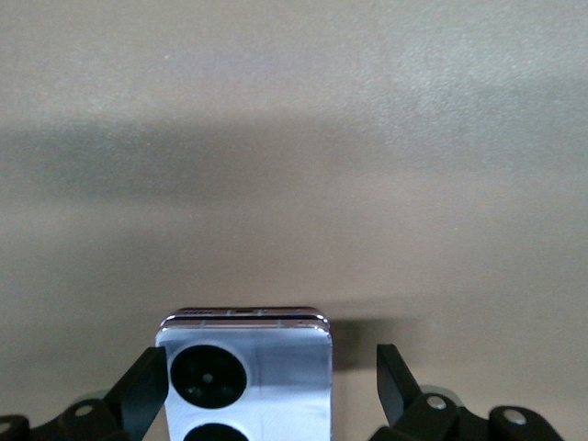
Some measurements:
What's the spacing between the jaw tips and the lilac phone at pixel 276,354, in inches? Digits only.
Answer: 0.8
